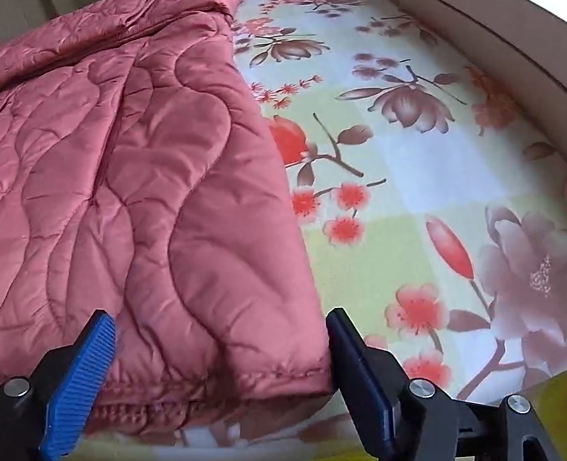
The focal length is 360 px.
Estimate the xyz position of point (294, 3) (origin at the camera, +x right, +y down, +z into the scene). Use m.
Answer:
(0.024, -0.259, 0.356)

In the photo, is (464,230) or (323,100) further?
(323,100)

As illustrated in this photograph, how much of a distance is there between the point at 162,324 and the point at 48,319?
0.050m

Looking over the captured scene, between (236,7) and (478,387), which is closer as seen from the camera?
(478,387)

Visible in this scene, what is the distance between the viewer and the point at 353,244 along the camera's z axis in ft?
0.464

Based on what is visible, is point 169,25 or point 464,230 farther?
point 169,25

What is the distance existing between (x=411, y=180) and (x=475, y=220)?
36 mm

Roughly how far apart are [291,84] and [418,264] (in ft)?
0.494

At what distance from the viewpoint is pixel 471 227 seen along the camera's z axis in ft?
0.459

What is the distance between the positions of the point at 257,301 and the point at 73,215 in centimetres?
9.9

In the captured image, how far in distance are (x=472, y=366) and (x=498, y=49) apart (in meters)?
0.213

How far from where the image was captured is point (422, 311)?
120mm

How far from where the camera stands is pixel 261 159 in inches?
5.81

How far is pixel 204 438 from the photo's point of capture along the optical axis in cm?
9.7

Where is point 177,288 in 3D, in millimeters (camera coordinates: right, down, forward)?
(-34, 19, 114)

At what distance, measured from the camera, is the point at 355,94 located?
21.1cm

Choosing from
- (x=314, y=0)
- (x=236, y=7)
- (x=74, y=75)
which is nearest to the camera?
(x=74, y=75)

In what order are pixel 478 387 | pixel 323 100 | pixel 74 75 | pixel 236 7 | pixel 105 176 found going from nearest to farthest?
pixel 478 387
pixel 105 176
pixel 323 100
pixel 74 75
pixel 236 7

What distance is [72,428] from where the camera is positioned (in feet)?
0.213

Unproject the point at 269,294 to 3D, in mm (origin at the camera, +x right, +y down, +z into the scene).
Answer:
(-4, 20, 108)

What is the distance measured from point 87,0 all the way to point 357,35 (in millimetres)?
1185

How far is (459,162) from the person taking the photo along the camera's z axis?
16.5cm

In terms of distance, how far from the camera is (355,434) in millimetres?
95
